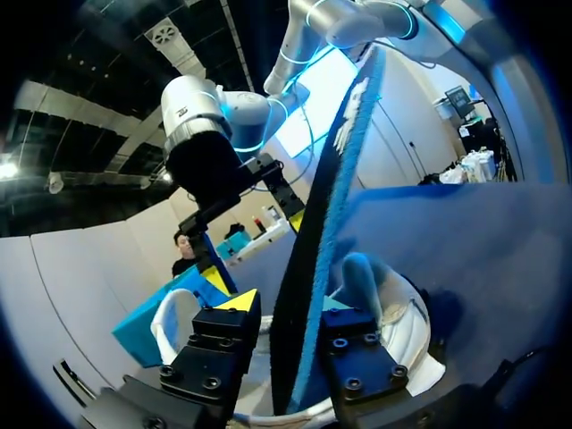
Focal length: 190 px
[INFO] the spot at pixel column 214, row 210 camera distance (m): 0.2
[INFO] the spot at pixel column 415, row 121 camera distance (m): 1.7
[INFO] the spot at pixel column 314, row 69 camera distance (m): 1.2
